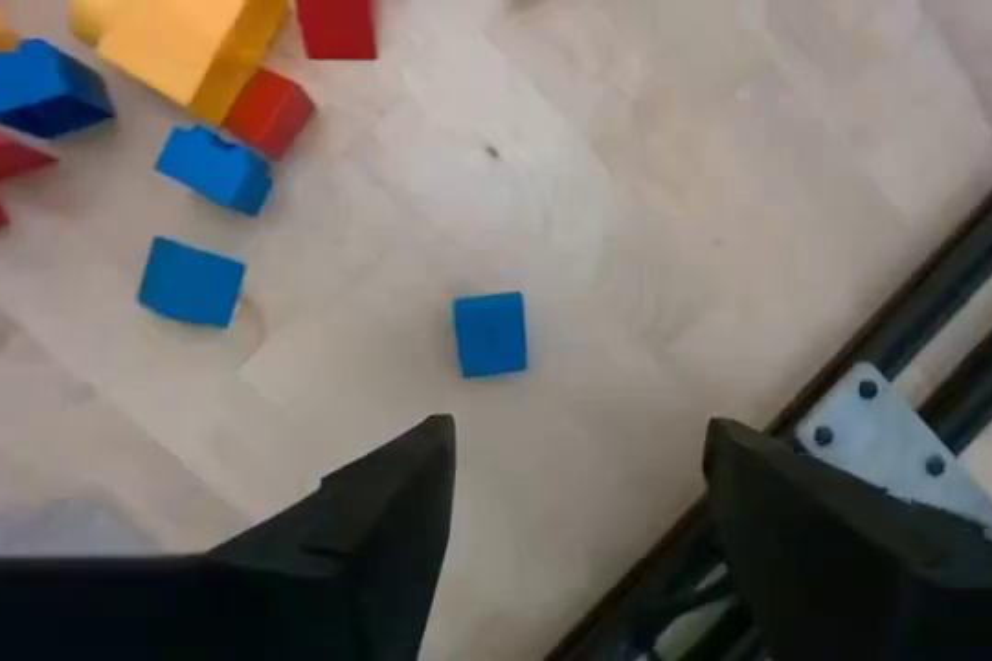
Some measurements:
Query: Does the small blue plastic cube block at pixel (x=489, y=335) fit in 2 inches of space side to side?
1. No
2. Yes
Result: 2
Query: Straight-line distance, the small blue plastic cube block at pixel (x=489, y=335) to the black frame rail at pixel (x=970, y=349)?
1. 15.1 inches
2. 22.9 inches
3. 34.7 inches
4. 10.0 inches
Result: 4
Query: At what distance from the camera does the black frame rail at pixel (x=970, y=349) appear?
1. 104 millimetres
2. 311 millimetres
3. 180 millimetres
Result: 2
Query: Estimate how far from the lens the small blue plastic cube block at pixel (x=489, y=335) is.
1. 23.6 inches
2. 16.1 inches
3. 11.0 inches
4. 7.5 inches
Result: 3
